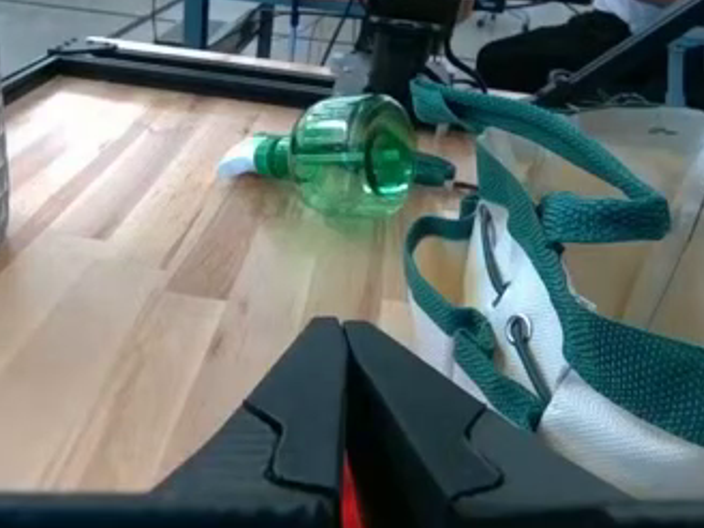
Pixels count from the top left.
remaining end effector advance to the bag at (660, 312)	19.3 centimetres
the bag at (660, 312) L/R of the jaws	Right
